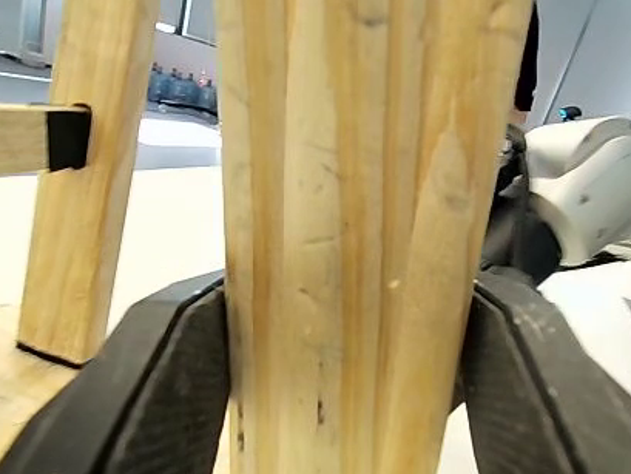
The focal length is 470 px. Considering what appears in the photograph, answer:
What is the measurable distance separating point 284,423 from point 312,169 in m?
0.04

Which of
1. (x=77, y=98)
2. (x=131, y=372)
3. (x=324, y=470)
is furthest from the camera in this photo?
(x=77, y=98)

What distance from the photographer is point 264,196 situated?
7.5 cm

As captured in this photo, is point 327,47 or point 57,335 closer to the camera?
point 327,47

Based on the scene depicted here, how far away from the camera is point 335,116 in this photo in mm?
70

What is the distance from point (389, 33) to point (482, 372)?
5.4cm

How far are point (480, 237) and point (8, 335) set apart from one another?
27.5 cm

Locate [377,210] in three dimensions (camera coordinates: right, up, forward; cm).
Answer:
(0.9, 0.4, 7.1)

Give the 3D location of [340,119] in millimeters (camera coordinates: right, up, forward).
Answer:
(4, 17, 70)

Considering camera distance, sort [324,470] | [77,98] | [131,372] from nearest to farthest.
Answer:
1. [131,372]
2. [324,470]
3. [77,98]

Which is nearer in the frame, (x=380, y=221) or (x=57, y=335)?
(x=380, y=221)

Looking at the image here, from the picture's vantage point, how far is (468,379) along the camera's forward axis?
0.08m

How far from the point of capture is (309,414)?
0.264 feet

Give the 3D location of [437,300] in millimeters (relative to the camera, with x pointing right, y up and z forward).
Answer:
(20, -10, 73)

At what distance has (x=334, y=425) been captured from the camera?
0.08 meters

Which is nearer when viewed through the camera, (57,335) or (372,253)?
(372,253)

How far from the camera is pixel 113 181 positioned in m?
0.22

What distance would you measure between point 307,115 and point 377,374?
0.141ft

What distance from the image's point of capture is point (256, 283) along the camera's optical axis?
79 millimetres

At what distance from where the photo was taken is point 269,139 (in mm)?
74

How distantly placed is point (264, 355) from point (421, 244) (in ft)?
0.11

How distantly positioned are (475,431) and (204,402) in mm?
46

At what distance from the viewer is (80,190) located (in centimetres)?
22.4
